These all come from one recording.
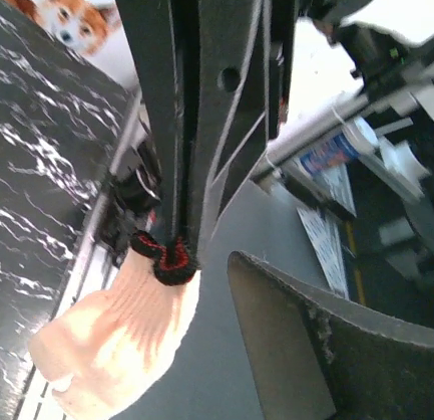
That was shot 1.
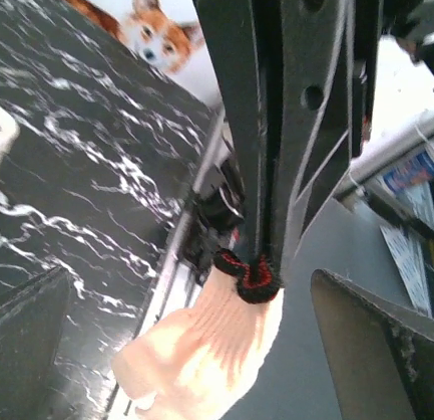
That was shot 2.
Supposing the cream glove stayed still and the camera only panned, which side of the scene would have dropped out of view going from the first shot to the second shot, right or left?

Right.

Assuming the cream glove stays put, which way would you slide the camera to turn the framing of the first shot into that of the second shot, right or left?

Left.

